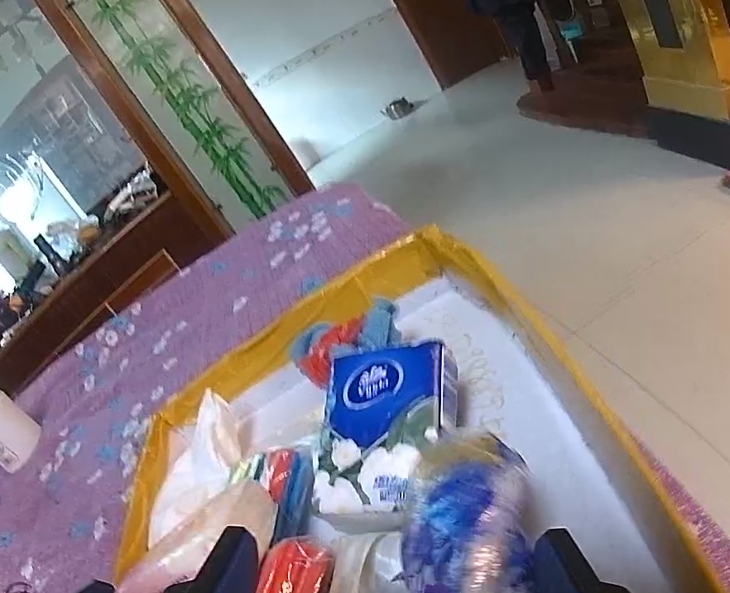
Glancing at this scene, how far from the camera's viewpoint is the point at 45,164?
342.5cm

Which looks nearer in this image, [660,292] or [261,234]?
[261,234]

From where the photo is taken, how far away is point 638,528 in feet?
0.441

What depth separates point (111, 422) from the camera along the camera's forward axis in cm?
48.9

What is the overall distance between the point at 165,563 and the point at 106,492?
0.262m

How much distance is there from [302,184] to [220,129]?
286mm

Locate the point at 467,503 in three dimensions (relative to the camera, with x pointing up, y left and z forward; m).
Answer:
(-0.053, -0.027, 0.123)

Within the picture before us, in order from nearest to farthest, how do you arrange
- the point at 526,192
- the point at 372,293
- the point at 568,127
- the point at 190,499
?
the point at 190,499 → the point at 372,293 → the point at 526,192 → the point at 568,127

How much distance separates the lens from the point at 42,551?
0.357 metres

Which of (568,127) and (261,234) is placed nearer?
(261,234)

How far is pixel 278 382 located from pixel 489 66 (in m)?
5.108

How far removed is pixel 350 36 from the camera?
426.0 cm

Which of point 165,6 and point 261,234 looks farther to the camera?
point 165,6

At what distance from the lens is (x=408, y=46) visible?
14.574ft

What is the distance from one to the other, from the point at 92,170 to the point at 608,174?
3.800 meters

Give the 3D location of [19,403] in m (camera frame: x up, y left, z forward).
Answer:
(-0.145, 0.583, 0.698)

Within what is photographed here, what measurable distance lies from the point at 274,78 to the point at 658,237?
11.946 feet

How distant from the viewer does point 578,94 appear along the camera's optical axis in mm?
2539

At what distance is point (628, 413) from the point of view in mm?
1037

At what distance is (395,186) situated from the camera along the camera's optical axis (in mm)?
2987

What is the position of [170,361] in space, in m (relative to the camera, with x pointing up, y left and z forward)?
(-0.064, 0.210, 0.518)

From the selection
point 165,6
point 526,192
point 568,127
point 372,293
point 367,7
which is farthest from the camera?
point 367,7

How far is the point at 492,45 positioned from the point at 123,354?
497.9cm
